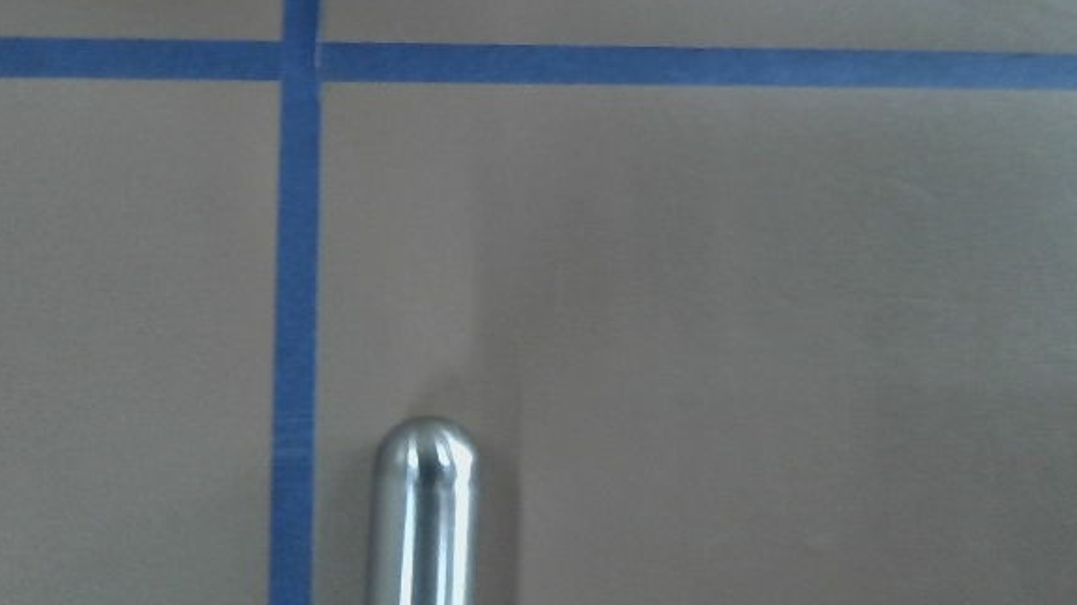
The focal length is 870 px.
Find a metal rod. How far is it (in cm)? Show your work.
Location: (424, 480)
Edges: (371, 532), (472, 537)
Size in pixels = √((472 - 371)² + (537 - 532)²) = 101 px
Physical size ≈ 2.3 cm
Distance from the camera = focal length × physical size / size in pixels = 870 × 2.3 / 101 = 19.8 cm
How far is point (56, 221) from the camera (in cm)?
20.3
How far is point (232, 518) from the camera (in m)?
0.20
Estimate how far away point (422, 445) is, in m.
0.20
